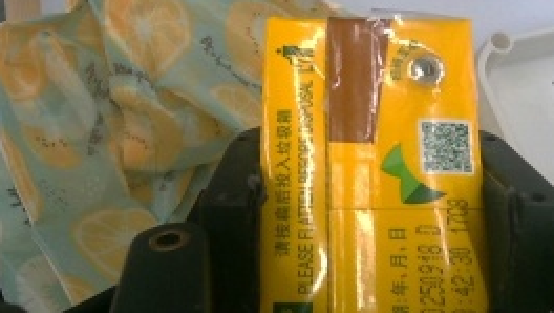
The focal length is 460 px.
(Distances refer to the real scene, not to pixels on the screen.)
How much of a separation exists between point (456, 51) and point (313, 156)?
0.034 metres

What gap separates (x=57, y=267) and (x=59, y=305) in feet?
0.075

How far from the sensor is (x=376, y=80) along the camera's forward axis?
0.276 ft

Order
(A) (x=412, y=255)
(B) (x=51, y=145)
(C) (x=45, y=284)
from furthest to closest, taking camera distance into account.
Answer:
1. (B) (x=51, y=145)
2. (C) (x=45, y=284)
3. (A) (x=412, y=255)

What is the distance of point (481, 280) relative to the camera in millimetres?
77

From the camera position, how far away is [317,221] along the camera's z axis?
0.081m

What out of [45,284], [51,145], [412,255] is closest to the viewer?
[412,255]

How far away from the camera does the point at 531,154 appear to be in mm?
281

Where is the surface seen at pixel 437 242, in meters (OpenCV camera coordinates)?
(0.028, 0.015, 0.079)

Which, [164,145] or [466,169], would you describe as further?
[164,145]

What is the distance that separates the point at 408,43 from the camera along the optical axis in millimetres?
85

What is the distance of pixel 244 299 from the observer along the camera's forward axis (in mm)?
76

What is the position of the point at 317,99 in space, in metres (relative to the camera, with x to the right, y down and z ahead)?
(0.008, -0.011, 0.085)

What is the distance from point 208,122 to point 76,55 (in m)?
0.069

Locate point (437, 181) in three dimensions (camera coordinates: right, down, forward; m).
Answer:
(0.029, 0.005, 0.081)

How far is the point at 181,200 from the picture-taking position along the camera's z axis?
0.257 m

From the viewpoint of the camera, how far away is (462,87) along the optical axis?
83 millimetres

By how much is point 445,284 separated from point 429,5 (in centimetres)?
28.4

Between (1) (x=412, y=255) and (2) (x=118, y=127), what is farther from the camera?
(2) (x=118, y=127)

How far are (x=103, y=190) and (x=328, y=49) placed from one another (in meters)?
0.173

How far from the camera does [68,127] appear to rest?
22.7cm

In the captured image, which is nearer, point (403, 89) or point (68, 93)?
point (403, 89)

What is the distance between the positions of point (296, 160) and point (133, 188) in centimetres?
17.9
